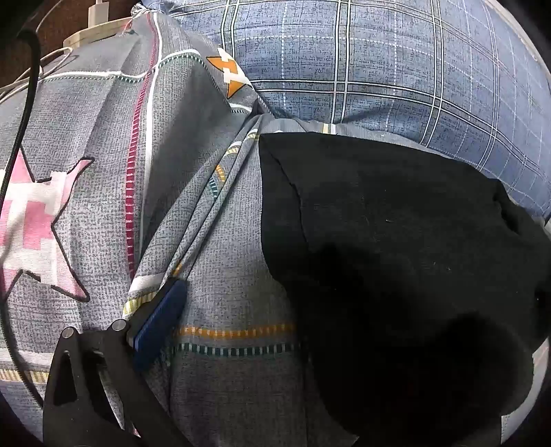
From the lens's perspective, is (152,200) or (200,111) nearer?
(152,200)

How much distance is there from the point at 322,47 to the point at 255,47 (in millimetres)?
90

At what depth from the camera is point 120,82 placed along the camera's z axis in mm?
109

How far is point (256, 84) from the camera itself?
25.0 cm

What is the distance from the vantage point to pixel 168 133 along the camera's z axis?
113 millimetres

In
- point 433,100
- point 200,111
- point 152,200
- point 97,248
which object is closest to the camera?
point 97,248

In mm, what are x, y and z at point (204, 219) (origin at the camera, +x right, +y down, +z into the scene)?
(-41, -4, 126)

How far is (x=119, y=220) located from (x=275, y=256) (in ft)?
0.284

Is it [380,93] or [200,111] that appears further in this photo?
[380,93]

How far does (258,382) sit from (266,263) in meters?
0.064

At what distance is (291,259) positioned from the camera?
0.117 metres

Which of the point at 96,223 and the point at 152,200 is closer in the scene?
the point at 96,223

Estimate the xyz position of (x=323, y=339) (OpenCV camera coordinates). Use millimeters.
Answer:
(24, 54, 88)

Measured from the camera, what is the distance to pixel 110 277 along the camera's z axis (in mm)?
75

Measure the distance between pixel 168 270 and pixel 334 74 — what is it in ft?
0.962

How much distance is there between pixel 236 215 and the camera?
138 mm

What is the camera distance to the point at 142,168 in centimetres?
9.9

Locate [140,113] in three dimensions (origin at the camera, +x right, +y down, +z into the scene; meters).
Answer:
(-0.090, -0.077, 0.110)

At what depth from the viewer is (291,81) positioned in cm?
24.2

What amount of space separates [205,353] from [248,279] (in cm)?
4.5

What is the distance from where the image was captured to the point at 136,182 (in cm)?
9.5

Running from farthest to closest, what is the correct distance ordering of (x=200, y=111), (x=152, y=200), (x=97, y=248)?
(x=200, y=111), (x=152, y=200), (x=97, y=248)

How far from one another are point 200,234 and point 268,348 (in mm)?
73
